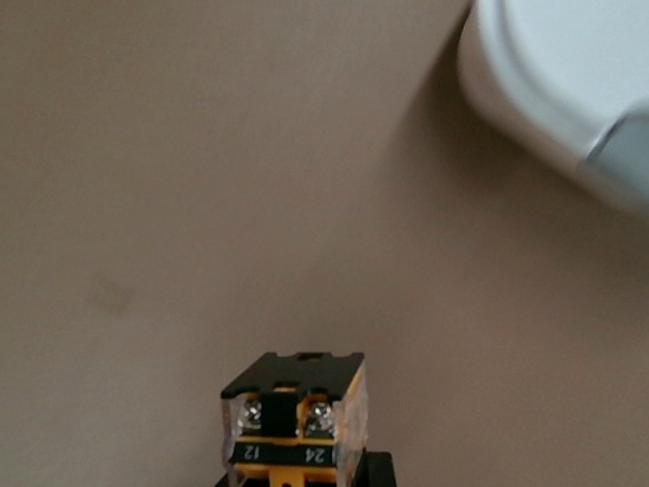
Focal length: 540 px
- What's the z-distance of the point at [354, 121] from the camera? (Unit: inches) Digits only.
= 14.7
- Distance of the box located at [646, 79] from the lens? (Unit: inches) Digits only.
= 8.7
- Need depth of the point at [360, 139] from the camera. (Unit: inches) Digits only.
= 14.8
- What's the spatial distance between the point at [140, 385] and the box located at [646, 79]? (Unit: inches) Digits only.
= 14.3
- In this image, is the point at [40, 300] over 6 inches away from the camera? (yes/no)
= Yes.
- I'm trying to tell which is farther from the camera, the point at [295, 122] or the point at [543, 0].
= point at [295, 122]
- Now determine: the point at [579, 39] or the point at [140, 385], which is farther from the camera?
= point at [140, 385]
